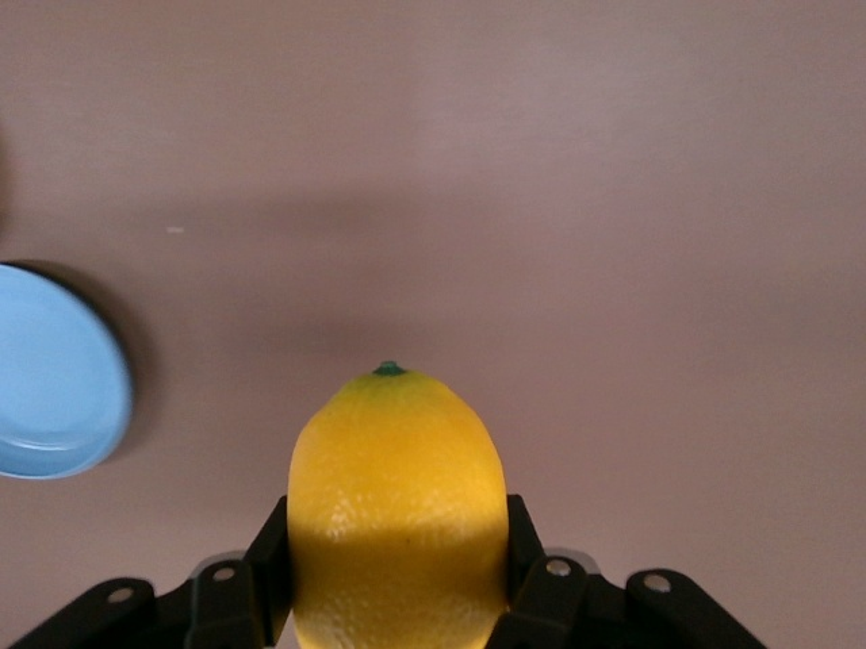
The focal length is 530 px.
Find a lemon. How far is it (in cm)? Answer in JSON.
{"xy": [398, 510], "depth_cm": 11.5}
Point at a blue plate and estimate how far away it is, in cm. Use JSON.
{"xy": [64, 372], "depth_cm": 44.9}
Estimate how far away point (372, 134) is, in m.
0.392
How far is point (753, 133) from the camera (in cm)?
38.4
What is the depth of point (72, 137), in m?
0.398
